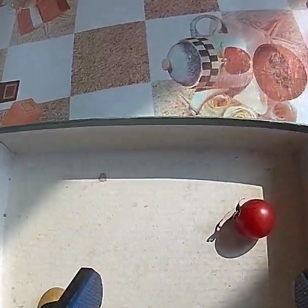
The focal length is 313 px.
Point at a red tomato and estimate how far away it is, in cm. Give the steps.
Position in the image: (254, 218)
Endpoints: (235, 219), (275, 219)
Size in the image = 275 − 235 = 40 px
Actual size ≈ 2.3 cm
Distance from the camera = focal length × actual size ÷ size in the image = 313 × 2.3 ÷ 40 = 18.0 cm
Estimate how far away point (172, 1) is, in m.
0.238
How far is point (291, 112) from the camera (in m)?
0.211
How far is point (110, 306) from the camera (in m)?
0.175
